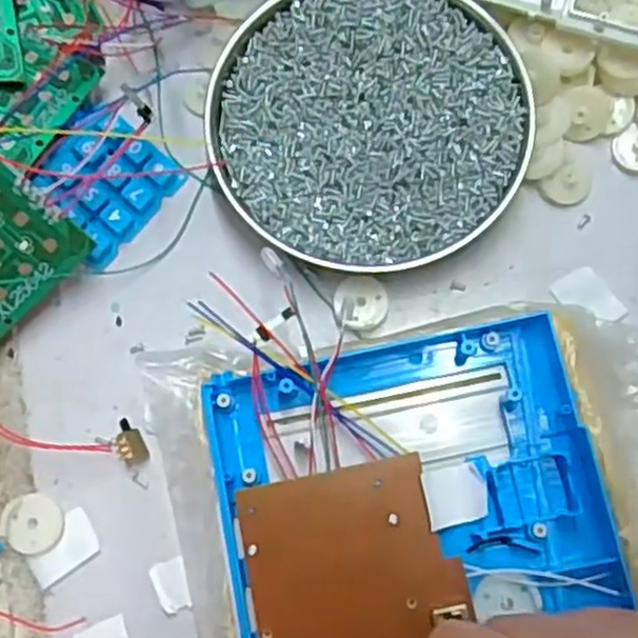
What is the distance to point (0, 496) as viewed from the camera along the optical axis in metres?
0.327

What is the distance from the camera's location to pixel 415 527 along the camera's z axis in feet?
0.900

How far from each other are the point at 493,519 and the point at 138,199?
19.8 centimetres

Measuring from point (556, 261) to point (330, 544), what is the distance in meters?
0.156

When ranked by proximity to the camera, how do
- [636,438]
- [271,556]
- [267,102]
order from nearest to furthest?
1. [271,556]
2. [636,438]
3. [267,102]

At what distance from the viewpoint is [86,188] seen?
0.334 metres

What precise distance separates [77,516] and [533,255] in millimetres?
221

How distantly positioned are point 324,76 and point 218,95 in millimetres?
48

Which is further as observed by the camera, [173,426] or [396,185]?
[396,185]

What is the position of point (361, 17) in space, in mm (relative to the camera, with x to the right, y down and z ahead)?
(19, -134, 339)

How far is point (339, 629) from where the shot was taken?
0.270 m

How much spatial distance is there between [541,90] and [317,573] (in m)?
0.219

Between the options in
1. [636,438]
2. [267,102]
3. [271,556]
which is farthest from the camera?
[267,102]

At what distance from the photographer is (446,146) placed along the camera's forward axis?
1.074 feet

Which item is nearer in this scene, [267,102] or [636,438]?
[636,438]

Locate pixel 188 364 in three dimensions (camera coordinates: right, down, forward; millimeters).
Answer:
(-50, 18, 301)

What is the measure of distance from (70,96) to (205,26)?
74mm

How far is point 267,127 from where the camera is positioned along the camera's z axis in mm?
340

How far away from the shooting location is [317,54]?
0.342m

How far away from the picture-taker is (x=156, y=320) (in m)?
0.337

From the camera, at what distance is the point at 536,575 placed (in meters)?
0.274

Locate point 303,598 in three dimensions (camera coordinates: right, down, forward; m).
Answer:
(-0.005, 0.097, 0.273)

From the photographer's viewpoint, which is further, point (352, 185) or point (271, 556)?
point (352, 185)
